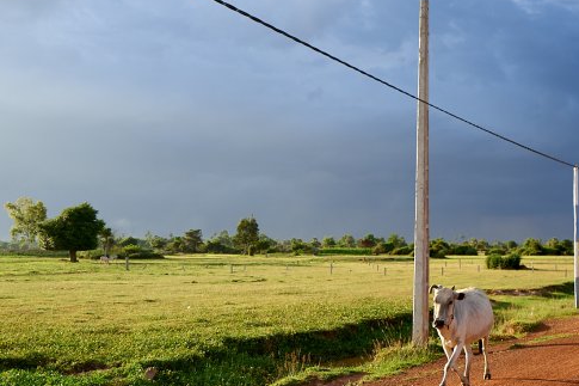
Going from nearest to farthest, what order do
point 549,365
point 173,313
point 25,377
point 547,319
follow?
point 549,365 → point 25,377 → point 547,319 → point 173,313

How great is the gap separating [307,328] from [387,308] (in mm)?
6773

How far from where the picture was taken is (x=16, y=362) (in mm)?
16107

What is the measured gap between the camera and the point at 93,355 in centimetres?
1654

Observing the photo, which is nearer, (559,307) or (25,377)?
(25,377)

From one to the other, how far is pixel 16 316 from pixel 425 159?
59.0ft

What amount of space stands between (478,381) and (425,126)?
8.23 meters

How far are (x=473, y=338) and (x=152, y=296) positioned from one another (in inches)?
1022

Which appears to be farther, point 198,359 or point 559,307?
point 559,307

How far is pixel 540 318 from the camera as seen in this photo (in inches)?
820

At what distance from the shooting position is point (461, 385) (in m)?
10.4

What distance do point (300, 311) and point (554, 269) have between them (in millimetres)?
56525

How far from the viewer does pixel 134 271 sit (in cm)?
6400

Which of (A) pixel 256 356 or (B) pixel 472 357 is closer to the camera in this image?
(B) pixel 472 357

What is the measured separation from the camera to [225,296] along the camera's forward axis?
33757mm

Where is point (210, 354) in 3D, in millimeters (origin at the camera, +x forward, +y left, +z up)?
(16903, 2222, -4686)

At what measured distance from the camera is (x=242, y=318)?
23.3 metres

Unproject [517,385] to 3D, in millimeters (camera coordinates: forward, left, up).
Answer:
(10003, -4235, -3582)

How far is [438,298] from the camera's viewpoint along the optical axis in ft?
32.1

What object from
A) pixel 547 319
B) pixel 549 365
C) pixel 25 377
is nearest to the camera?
pixel 549 365

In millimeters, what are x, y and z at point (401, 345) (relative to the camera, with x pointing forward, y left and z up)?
(15877, -3188, -4358)

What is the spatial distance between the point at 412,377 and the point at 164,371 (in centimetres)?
660

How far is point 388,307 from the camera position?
2704cm
